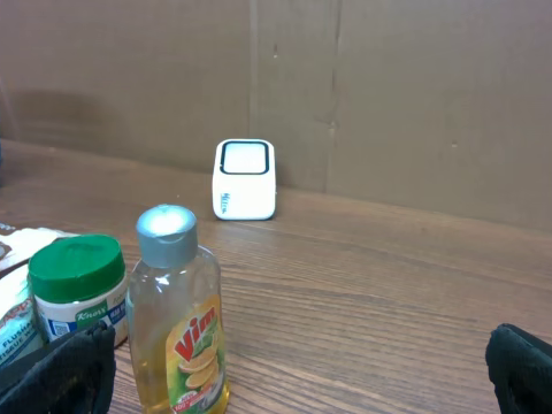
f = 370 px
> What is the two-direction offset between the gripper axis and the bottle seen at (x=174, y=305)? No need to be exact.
8 centimetres left; 7 centimetres down
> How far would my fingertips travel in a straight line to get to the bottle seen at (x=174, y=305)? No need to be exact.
Around 14 centimetres
